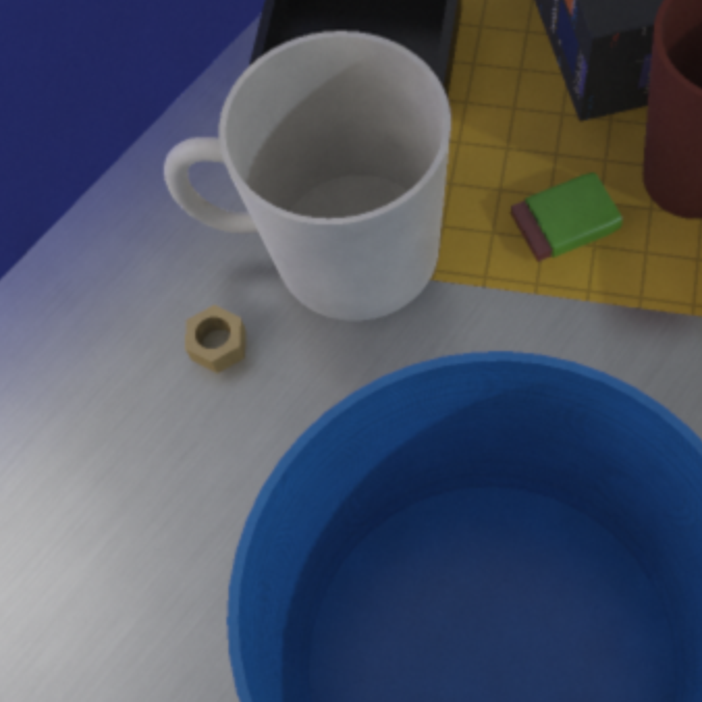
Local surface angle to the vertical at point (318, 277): 4°
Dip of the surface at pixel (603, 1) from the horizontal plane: 0°
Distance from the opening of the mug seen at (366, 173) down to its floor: 9.1 centimeters
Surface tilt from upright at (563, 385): 0°
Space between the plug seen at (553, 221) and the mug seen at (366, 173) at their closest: 3.6 centimeters
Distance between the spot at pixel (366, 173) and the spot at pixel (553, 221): 9.7 centimeters
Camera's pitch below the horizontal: 64°
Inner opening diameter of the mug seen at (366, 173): 8.9 centimeters
